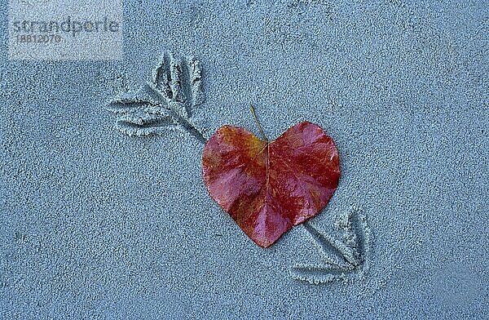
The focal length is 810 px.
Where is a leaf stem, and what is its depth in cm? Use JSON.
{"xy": [257, 122], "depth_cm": 64.7}
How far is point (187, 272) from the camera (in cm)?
64.0
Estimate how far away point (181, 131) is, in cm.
64.6
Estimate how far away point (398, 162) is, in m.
0.646
